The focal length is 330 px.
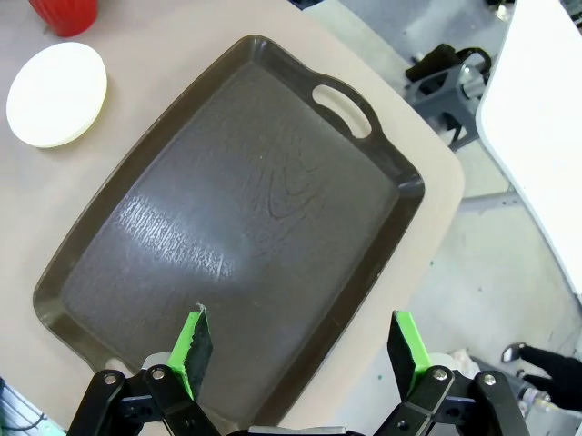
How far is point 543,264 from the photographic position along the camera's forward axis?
172.6 cm

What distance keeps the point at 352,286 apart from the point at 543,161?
1.277ft

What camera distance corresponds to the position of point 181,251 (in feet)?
1.036

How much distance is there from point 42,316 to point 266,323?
23.5 cm

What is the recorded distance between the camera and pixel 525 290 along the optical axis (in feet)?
5.388

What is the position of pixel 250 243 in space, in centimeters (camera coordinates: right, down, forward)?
(-4.6, 1.9, 33.8)

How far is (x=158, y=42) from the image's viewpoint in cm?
31.9

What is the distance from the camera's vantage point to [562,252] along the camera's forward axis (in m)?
0.449

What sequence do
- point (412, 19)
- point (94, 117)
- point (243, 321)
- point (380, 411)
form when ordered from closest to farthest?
point (94, 117)
point (243, 321)
point (380, 411)
point (412, 19)

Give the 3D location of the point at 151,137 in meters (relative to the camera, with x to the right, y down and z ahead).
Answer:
(-0.140, -0.085, 0.292)

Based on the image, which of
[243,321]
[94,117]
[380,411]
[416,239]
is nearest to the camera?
[94,117]

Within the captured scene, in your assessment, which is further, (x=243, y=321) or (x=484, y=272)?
(x=484, y=272)

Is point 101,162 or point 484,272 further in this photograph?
point 484,272

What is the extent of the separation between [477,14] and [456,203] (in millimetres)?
2387

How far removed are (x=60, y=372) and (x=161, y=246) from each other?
0.187 metres

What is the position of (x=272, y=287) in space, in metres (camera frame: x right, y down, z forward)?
(-0.024, 0.066, 0.344)

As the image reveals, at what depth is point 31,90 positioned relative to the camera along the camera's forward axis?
0.748 ft

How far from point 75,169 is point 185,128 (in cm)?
12.6

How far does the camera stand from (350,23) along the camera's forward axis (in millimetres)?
1454

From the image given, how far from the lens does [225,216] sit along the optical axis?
1.087 feet

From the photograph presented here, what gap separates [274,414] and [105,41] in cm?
46.7

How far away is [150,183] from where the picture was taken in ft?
1.013

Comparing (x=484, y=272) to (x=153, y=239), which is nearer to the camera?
(x=153, y=239)
